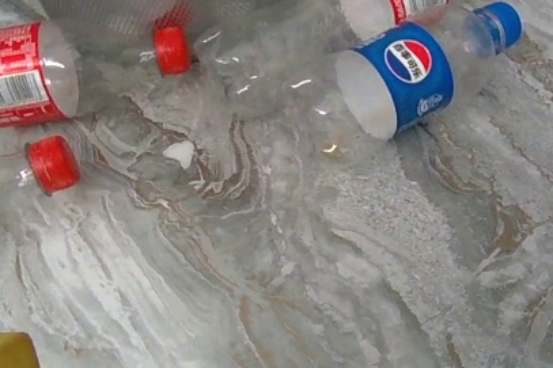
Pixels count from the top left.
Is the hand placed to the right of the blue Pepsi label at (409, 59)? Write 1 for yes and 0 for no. 0
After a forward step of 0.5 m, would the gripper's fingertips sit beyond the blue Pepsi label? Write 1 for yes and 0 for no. 1
